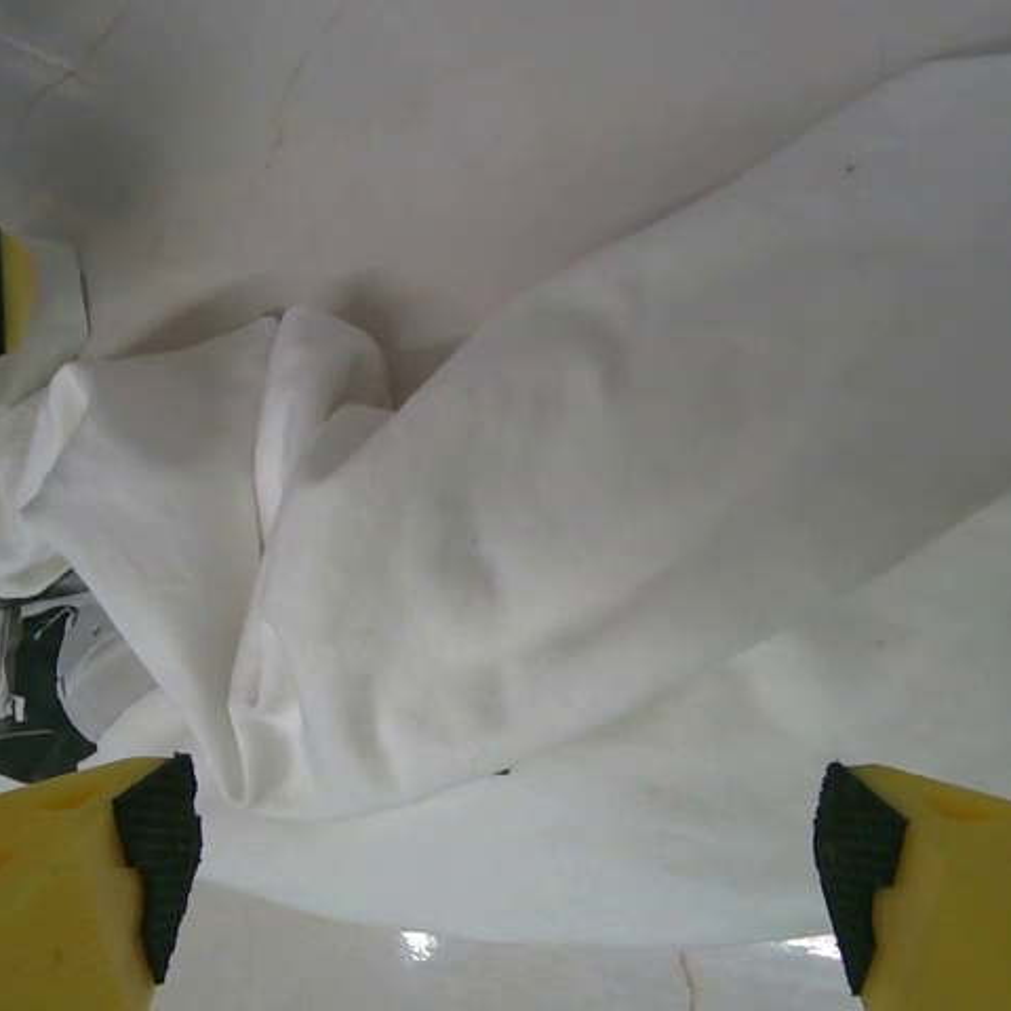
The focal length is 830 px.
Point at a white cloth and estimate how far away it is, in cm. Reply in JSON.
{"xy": [378, 605], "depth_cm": 17.7}
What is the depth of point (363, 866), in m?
0.23
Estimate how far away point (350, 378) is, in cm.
21.8
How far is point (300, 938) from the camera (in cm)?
24.8
